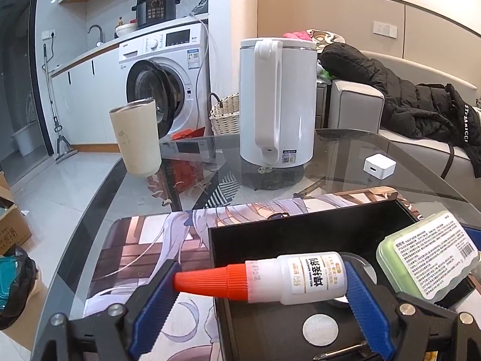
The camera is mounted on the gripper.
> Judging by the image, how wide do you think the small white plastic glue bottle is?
Around 2.0 centimetres across.
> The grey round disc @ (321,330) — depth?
Maybe 16.0 centimetres.
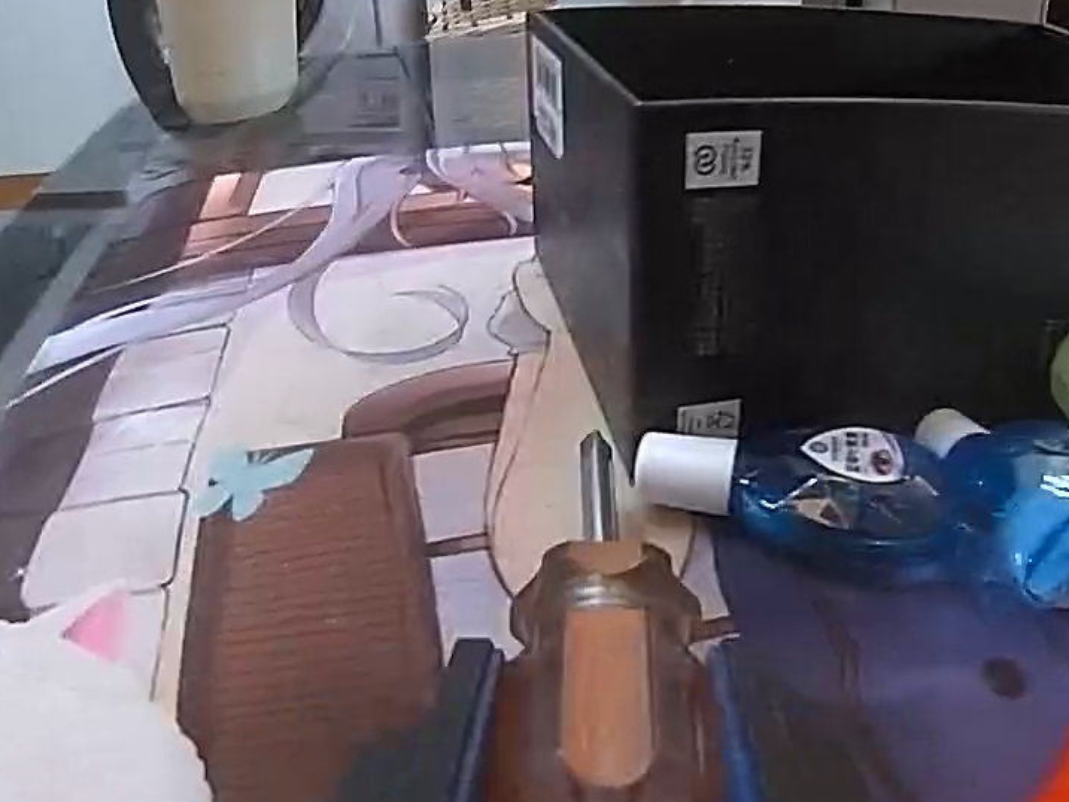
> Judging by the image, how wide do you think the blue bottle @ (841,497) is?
Around 2.1 centimetres across.
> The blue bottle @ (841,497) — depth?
Maybe 14.9 centimetres.
